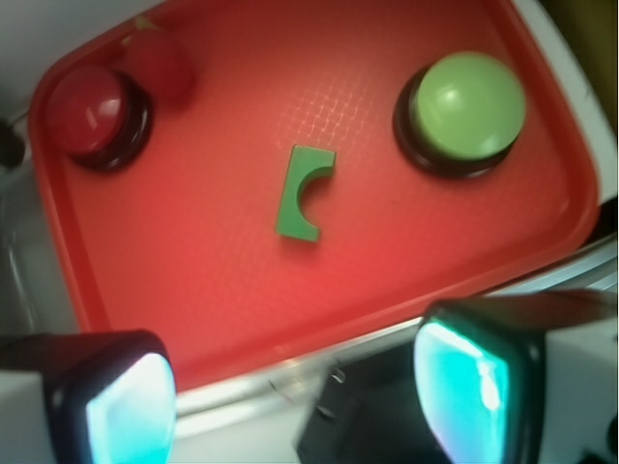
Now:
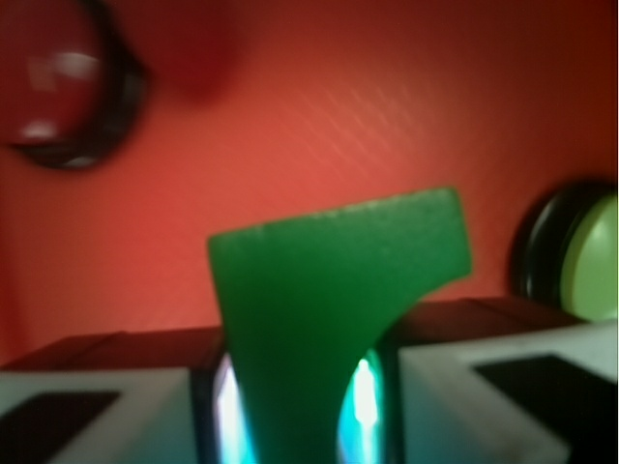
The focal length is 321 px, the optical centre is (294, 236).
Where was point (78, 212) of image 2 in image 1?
[141, 180]
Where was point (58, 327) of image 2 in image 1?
[134, 255]
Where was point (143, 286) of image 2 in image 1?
[183, 214]
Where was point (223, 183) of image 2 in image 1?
[220, 142]
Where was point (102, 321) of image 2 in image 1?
[161, 243]
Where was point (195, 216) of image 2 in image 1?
[207, 165]
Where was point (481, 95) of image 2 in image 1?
[355, 56]
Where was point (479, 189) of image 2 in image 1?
[369, 107]
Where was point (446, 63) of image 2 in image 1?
[330, 45]
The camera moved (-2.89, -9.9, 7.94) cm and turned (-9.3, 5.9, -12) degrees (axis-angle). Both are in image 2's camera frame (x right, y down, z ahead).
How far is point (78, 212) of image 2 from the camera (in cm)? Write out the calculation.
In image 1: (141, 180)
Lens distortion: too large to triangulate
Depth ≈ 14.5 cm
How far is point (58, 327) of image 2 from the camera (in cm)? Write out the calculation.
In image 1: (134, 255)
Lens distortion: too large to triangulate
Depth ≈ 15.2 cm
